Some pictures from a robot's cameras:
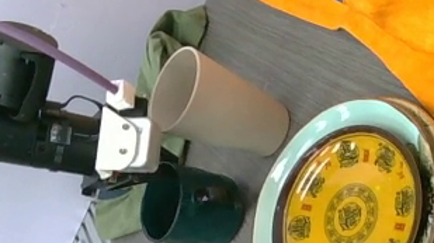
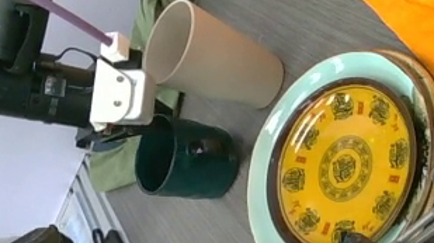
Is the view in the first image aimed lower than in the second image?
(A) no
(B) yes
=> (A) no
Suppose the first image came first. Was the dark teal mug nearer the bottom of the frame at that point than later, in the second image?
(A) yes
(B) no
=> (A) yes
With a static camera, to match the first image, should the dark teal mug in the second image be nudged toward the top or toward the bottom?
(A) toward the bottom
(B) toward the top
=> (A) toward the bottom
